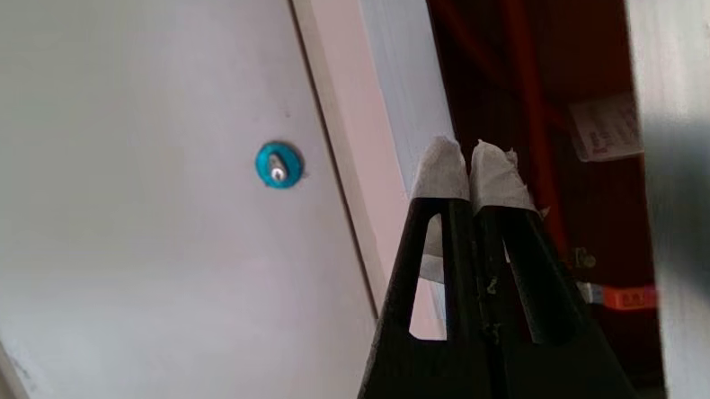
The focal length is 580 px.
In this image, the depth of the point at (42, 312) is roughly 78.5 cm.
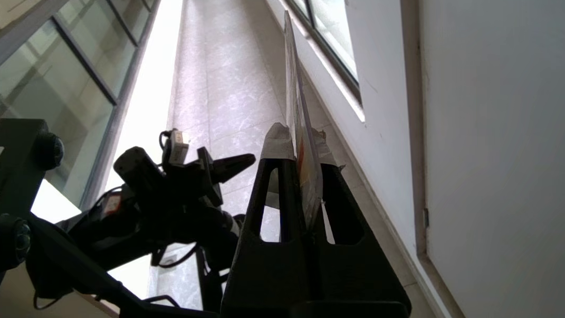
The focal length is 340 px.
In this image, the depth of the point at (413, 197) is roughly 112.2 cm.
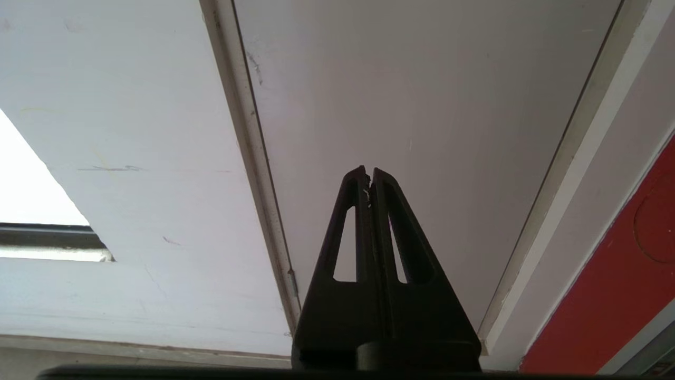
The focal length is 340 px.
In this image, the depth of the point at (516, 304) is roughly 80.8 cm.
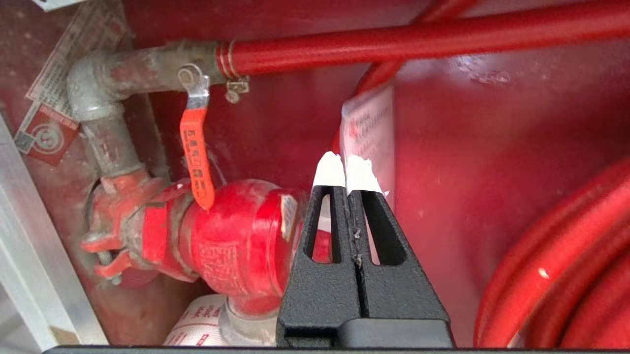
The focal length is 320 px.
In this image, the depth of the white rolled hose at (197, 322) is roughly 38.6 cm.
